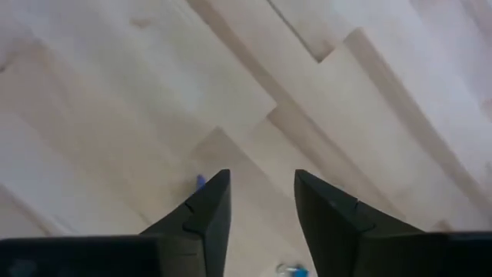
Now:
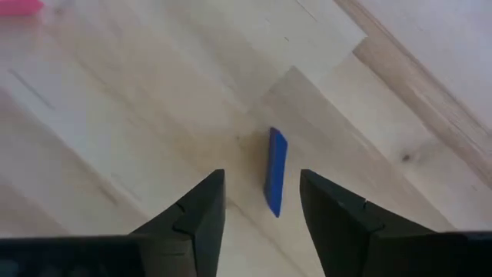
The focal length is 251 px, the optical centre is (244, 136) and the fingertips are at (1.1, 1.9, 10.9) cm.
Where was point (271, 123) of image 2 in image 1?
[199, 172]
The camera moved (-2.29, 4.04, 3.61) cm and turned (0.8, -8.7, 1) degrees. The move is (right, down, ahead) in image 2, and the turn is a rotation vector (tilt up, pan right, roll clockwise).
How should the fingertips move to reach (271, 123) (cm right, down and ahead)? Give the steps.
In image 1: (199, 172)
Lens distortion: small
With the camera's turn undone = (199, 172) rotated by (-0.8, 8.7, -1) degrees = (238, 175)
Parallax in y = 175 − 123 = 52 px
Pixels from centre = 175 − 136 = 39 px
Depth = (focal length × move down − pixels from centre × move ahead) ÷ parallax = (251 × 4.04 − 39 × 3.61) ÷ 52 = (1014.04 − 140.79) ÷ 52 = 873.25 ÷ 52 = 16.8 cm
Right of the camera = (x − centre x) × depth ÷ focal length = (271 − 244) × 16.8 ÷ 251 = 1.8 cm
Down from the camera = (y − centre y) × depth ÷ focal length = (123 − 136) × 16.8 ÷ 251 = -0.9 cm
From the fingertips = (right, down, depth) − fingertips = (1.8, -0.9, 16.8) − (1.1, 1.9, 10.9) = (0.7, -2.8, 5.9) cm
Between the fingers? no
